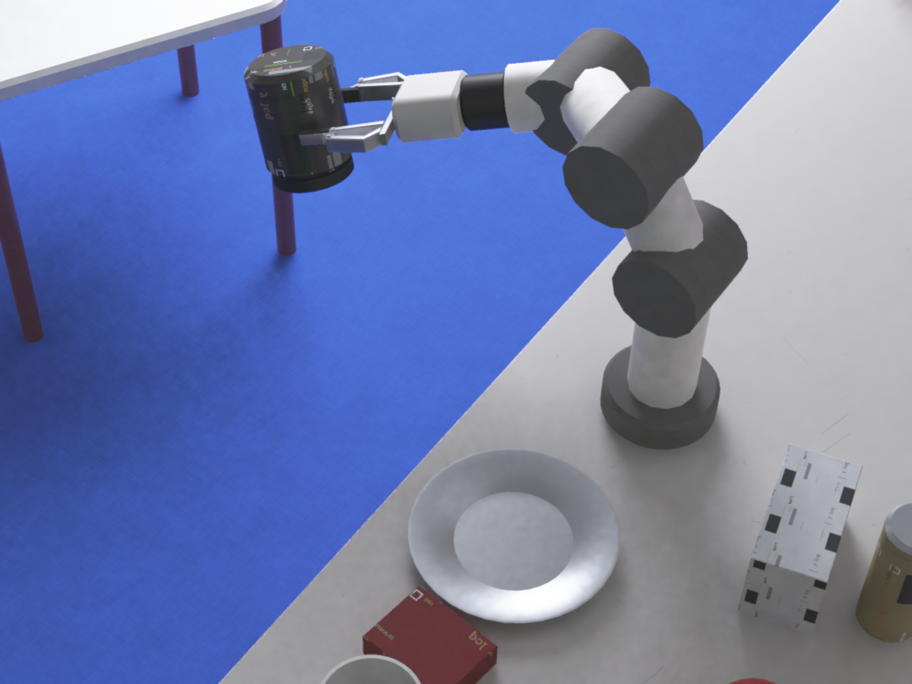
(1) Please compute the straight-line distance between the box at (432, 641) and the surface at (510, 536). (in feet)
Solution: 0.5 feet
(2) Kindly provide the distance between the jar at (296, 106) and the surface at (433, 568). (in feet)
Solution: 1.5 feet
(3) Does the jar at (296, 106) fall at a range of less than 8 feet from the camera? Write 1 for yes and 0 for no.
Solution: 1
